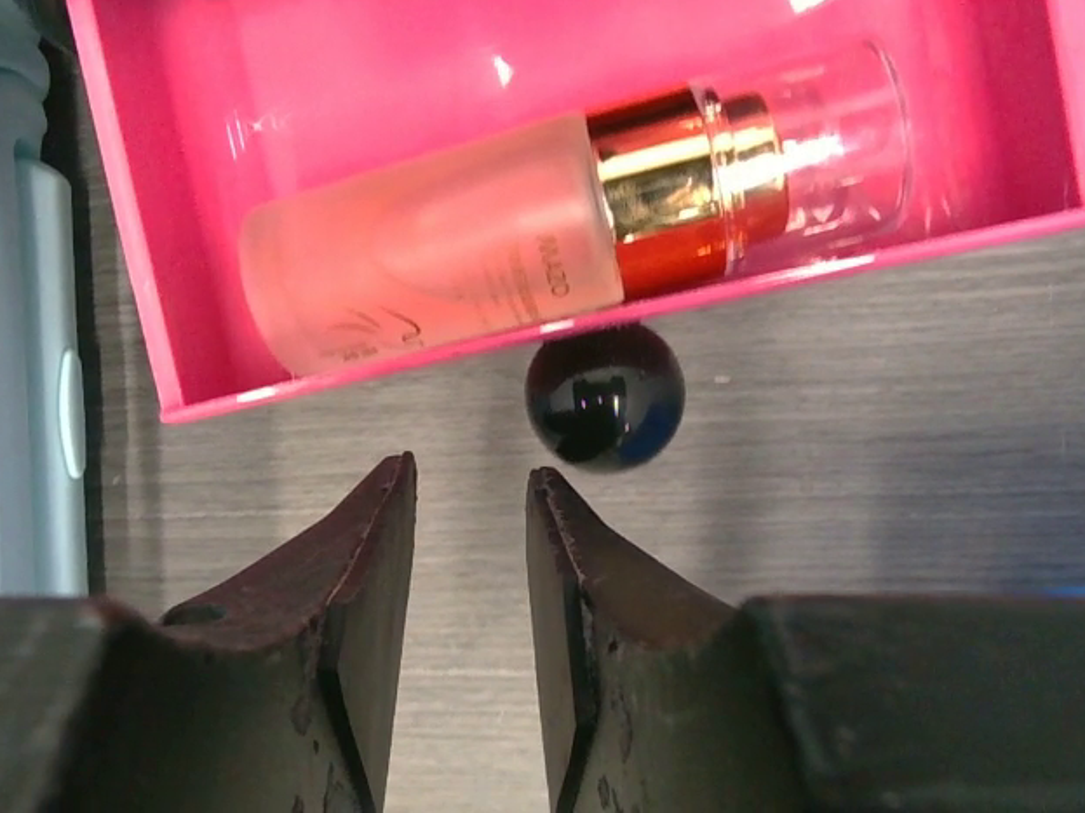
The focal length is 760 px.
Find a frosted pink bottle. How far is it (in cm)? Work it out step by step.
Position in the image: (593, 211)
Edges: (248, 297), (904, 130)
Size in the image = sqrt((904 - 248)**2 + (297 - 130)**2) = 677 px
Physical size ~ 12.3 cm
Depth = focal length * physical size / size in the image = 760 * 12.3 / 677 = 13.8 cm
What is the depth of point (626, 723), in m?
0.058
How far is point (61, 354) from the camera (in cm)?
23.1
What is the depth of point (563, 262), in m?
0.130
